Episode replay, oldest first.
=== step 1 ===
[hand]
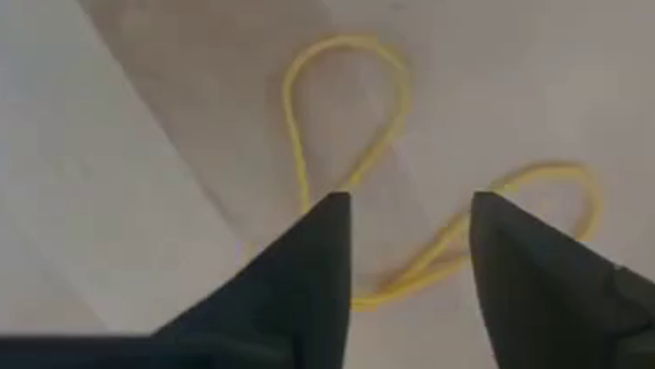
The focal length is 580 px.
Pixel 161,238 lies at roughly 15.1 cm from the camera.
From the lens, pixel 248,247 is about 15.4 cm away.
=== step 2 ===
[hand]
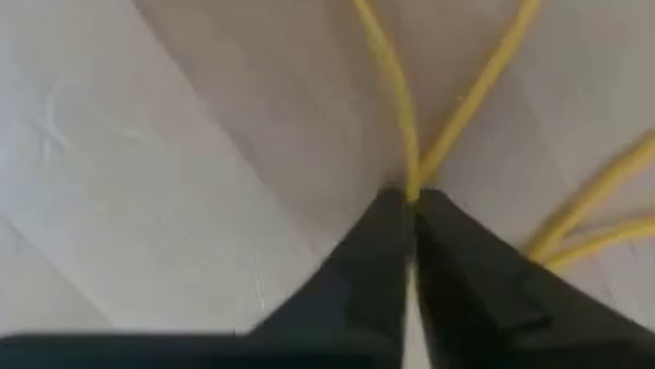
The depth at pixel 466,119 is 8.9 cm.
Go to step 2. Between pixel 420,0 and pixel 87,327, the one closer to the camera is pixel 420,0.
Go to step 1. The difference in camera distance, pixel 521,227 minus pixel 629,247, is -7.5 cm.
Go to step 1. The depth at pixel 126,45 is 12.8 cm.
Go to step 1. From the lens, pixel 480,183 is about 15.0 cm away.
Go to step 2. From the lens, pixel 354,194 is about 9.6 cm away.
